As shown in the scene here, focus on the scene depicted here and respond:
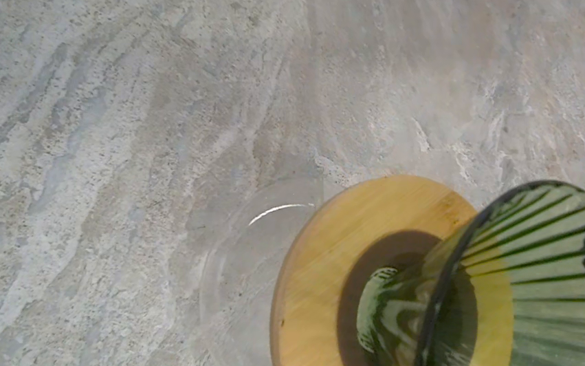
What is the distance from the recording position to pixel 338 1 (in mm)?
311

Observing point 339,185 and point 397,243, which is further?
point 339,185

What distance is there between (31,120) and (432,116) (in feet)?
0.81

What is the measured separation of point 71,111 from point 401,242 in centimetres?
18.6

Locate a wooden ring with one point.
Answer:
[330,331]

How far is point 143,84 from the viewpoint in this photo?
26.9 centimetres

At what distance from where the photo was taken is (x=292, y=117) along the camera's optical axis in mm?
294

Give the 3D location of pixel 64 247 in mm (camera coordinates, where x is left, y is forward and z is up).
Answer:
(112, 252, -29)

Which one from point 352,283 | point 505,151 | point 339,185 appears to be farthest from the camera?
point 505,151

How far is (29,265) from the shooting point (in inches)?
9.73

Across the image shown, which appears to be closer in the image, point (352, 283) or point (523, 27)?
point (352, 283)

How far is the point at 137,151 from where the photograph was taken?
0.872 ft

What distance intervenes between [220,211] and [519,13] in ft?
0.95

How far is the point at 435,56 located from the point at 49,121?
0.25m

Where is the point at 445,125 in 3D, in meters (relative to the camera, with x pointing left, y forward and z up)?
(-0.114, 0.329, 0.040)

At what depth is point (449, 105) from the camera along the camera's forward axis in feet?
1.09

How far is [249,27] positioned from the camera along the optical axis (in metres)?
0.29

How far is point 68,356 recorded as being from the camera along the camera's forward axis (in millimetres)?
249
